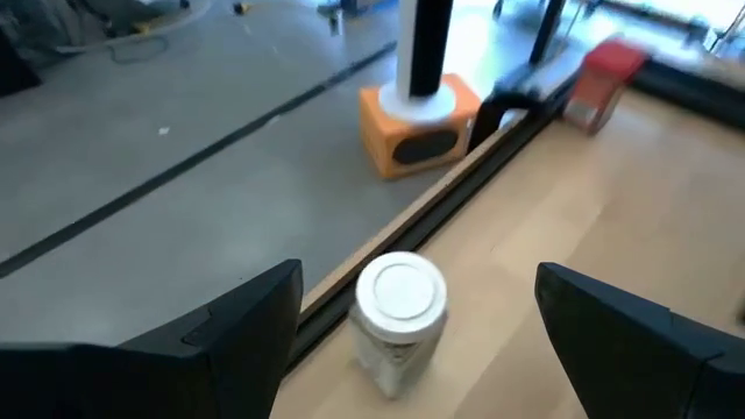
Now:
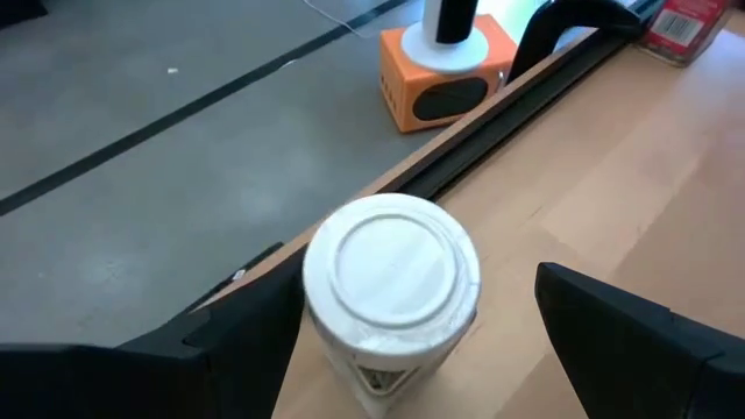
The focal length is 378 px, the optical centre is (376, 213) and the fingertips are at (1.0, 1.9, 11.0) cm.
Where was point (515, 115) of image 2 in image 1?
[473, 180]
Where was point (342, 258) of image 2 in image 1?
[376, 288]
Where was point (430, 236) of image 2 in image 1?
[419, 274]
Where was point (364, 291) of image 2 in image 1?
[389, 303]
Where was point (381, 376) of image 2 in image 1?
[396, 352]
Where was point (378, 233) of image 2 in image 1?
[392, 273]
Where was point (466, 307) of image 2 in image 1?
[441, 308]
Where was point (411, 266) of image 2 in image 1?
[410, 289]
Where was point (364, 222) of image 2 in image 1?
[385, 269]
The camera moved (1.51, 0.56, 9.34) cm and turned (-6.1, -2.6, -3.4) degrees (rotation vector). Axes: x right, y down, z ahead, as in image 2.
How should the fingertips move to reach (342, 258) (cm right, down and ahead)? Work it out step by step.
Match in image 1: (376, 288)
Lens distortion: small
Corrected for the turn = (376, 288) rotated by (6.1, 2.6, 3.4) degrees = (390, 247)
Shift in x = 390 - 342 = 48 px
Pixels from centre = 390 - 376 = 14 px
Depth = (focal length × move right - pixels from centre × move ahead) / shift = (378 × 1.51 - 14 × 9.34) / 48 = (570.78 - 130.76) / 48 = 440.02 / 48 = 9.2 cm
Right of the camera = (x - centre x) × depth / focal length = (342 - 376) × 9.2 / 378 = -0.8 cm
Down from the camera = (y - centre y) × depth / focal length = (258 - 213) × 9.2 / 378 = 1.1 cm
From the fingertips = (right, down, depth) - fingertips = (-0.8, 1.1, 9.2) - (1.0, 1.9, 11.0) = (-1.8, -0.8, -1.8) cm
If I closed now, would that point be between the fingertips? maybe
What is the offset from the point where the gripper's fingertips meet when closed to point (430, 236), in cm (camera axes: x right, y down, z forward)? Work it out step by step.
Match in image 1: (419, 274)
Lens distortion: small
Corrected for the turn = (419, 274) rotated by (6.1, 2.6, 3.4) degrees = (433, 236)
Shift in x = 433 - 430 = 3 px, too small to triangulate
Depth ≈ 9.8 cm
Right of the camera = (x - centre x) × depth / focal length = (430 - 376) × 9.8 / 378 = 1.4 cm
Down from the camera = (y - centre y) × depth / focal length = (236 - 213) × 9.8 / 378 = 0.6 cm
From the fingertips = (right, down, depth) - fingertips = (1.4, 0.6, 9.8) - (1.0, 1.9, 11.0) = (0.4, -1.3, -1.2) cm
If I closed now, would that point be between the fingertips? maybe
